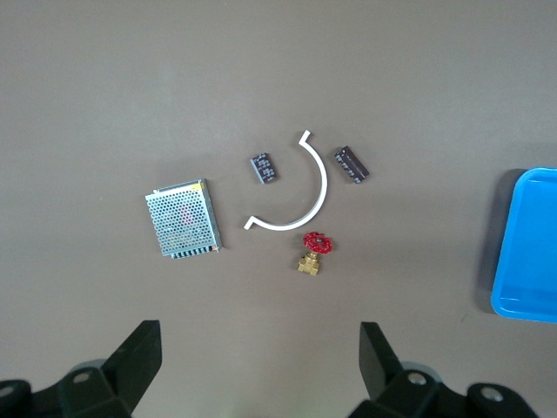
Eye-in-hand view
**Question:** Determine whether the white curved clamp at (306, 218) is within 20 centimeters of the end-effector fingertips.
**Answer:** No.

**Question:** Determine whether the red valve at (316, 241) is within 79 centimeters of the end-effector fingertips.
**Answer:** Yes.

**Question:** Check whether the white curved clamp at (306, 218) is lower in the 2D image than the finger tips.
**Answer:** No.

